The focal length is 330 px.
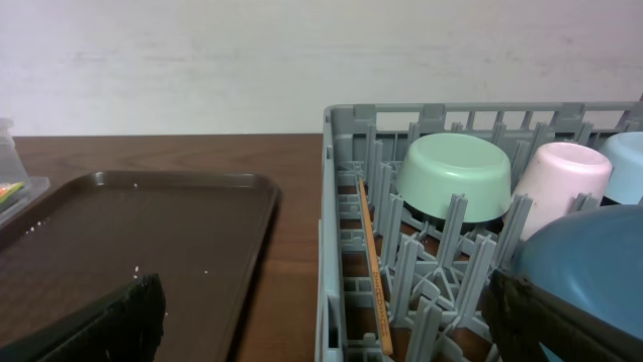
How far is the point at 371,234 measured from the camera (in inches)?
13.36

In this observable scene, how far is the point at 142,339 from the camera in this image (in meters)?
0.085

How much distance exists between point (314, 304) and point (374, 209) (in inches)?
5.66

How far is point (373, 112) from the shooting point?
1.492 feet

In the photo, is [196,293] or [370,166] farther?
[370,166]

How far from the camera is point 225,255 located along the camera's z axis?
0.344 metres

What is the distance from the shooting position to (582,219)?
0.751ft

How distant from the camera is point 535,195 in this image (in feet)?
0.993

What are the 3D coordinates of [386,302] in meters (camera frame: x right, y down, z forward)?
(0.055, 0.103, 0.277)

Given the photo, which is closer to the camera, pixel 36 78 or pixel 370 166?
pixel 370 166

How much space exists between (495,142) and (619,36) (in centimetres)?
33.8

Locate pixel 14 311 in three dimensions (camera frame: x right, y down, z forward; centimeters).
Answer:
(-27.1, 11.5, 28.5)

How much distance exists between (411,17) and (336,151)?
0.838 feet

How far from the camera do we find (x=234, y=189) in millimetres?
455

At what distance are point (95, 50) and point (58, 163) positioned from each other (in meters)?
0.203

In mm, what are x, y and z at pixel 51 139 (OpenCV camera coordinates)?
(-519, -81, 618)

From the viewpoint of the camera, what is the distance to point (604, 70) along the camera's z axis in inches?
21.74

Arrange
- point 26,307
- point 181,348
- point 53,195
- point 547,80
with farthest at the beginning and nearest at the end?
1. point 547,80
2. point 53,195
3. point 26,307
4. point 181,348

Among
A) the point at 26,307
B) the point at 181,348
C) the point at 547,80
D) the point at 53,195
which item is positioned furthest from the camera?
the point at 547,80

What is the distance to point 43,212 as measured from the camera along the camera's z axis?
40.4 cm

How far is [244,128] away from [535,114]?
0.477m

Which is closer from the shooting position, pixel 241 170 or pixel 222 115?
pixel 241 170

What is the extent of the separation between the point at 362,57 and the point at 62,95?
0.553 m
